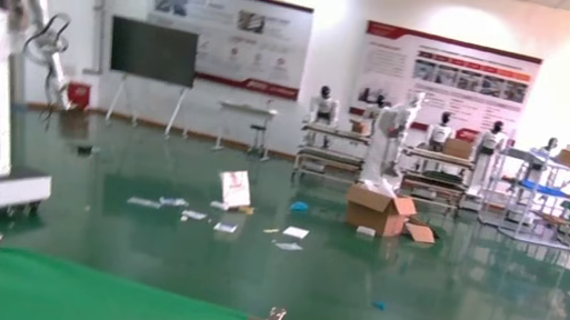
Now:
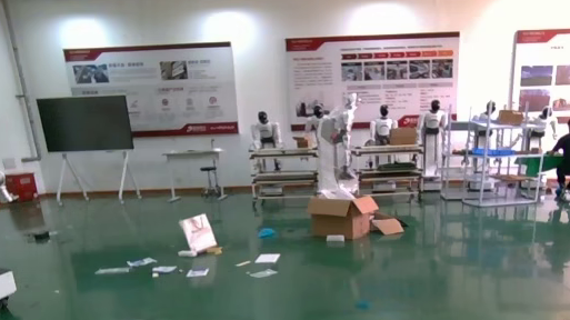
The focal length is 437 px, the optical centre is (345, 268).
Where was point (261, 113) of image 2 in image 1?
[325, 88]
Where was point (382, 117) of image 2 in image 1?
[442, 123]
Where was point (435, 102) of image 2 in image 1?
[498, 123]
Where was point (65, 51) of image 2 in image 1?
out of view
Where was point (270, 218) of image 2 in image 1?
[304, 192]
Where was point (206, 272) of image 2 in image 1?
[233, 229]
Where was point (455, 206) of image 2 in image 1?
[489, 231]
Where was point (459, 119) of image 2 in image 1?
[517, 146]
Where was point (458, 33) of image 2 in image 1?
[541, 61]
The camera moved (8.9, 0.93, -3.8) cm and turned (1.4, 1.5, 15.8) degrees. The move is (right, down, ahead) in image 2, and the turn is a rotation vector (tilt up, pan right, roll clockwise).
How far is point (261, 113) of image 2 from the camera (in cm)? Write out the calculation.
In image 1: (325, 88)
Lens distortion: small
Without the rotation = (325, 88) rotated by (-1.4, -1.5, -15.8) degrees = (267, 113)
Shift in x = 267 - 261 = 6 px, too small to triangulate
Estimated depth ≈ 664.9 cm
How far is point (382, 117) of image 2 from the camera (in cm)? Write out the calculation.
In image 1: (442, 123)
Lens distortion: small
Without the rotation = (442, 123) rotated by (-1.4, -1.5, -15.8) degrees = (388, 116)
Shift in x = 388 - 382 = 6 px, too small to triangulate
Estimated depth ≈ 663.6 cm
